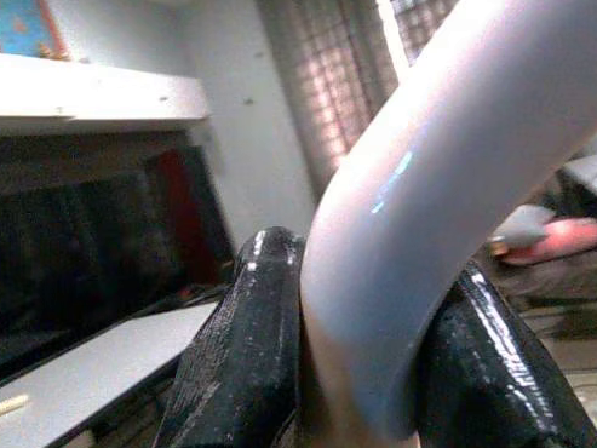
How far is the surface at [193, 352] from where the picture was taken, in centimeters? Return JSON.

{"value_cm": 6}

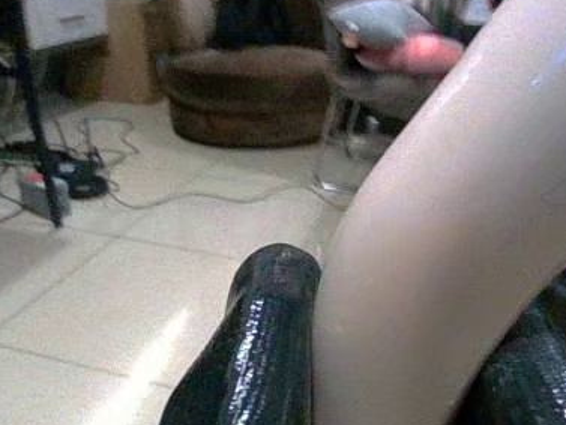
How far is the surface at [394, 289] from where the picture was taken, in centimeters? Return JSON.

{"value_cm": 6}

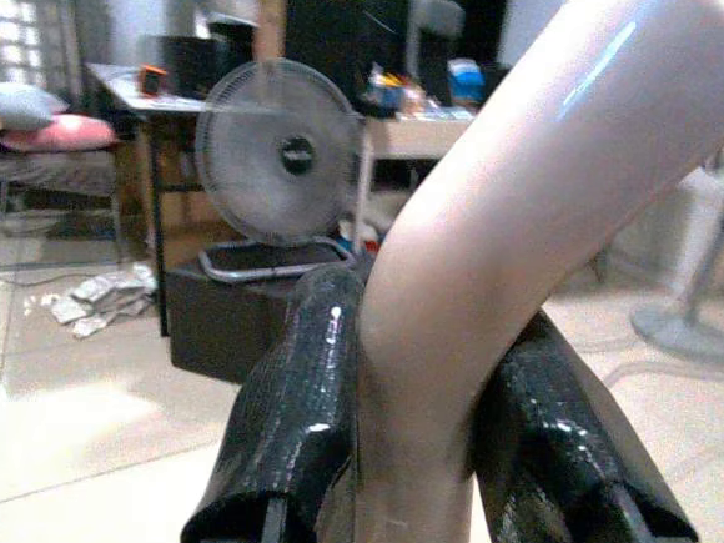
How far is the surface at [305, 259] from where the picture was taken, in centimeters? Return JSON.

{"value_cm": 129}

